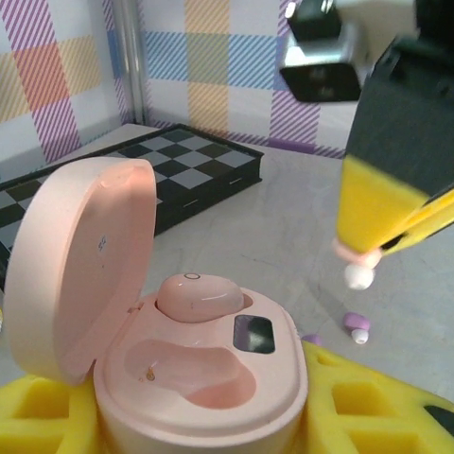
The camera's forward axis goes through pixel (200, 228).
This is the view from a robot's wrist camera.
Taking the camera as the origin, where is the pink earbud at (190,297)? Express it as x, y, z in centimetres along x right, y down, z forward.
(-0.2, 1.5, 8.1)
